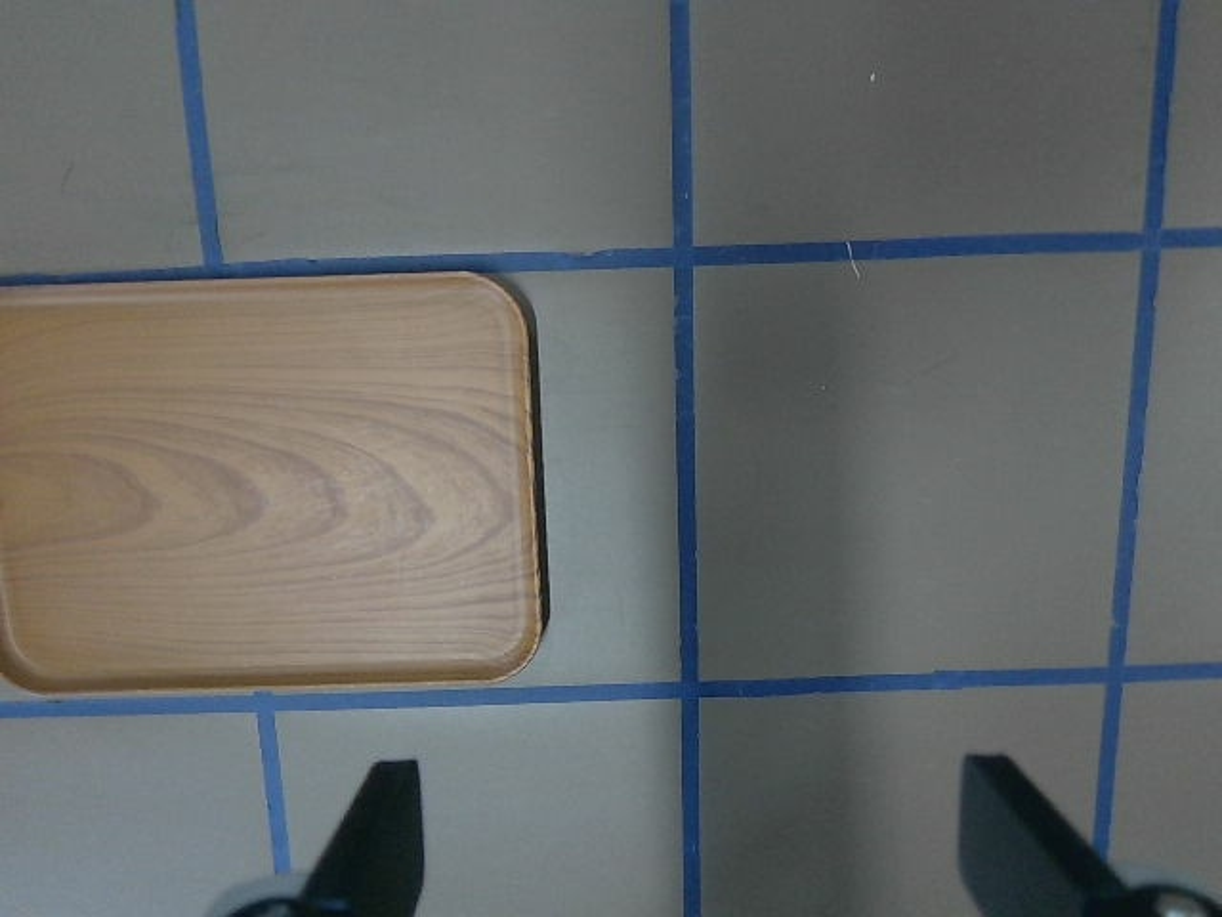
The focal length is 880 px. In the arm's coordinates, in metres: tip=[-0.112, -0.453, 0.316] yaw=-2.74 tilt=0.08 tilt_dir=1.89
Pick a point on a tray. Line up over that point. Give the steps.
Tray: at (270, 478)
Where the gripper would land: (643, 460)
Gap right in the image ≈ -0.200 m
Gap up in the image ≈ -0.008 m
Image right, in the arm's axes = (cos(yaw), sin(yaw)) = (cos(-2.74), sin(-2.74)) = (-0.920, -0.391)
Image up, in the arm's axes = (-sin(yaw), cos(yaw)) = (0.391, -0.920)
Move = gap right × image right + gap up × image up = -0.200 × (-0.920, -0.391) + (-0.008) × (0.391, -0.920) = (0.181, 0.086) m
Target = tip + move = (-0.112, -0.453) + (0.181, 0.086) = (0.069, -0.367) m
Distance to move = √(0.181² + 0.086²) = 0.200 m
Already lined up (within 0.02 m)? 0.200 ≥ 0.02, so no
